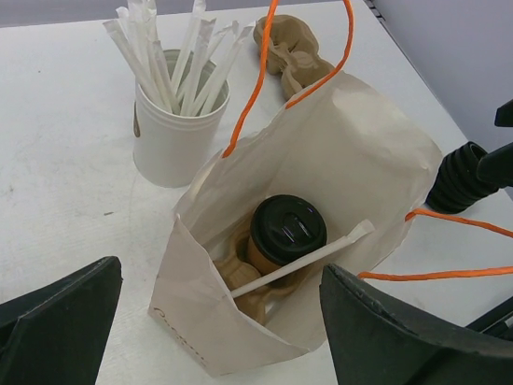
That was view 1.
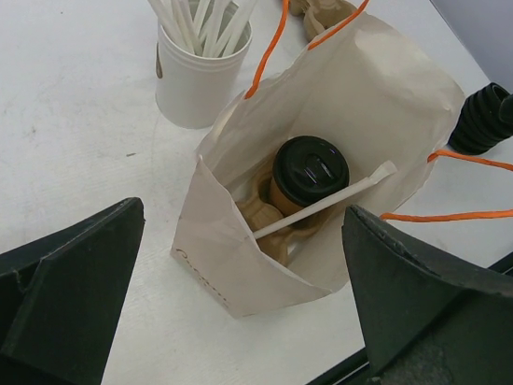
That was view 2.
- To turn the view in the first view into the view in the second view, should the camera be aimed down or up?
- down
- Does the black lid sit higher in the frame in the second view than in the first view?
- yes
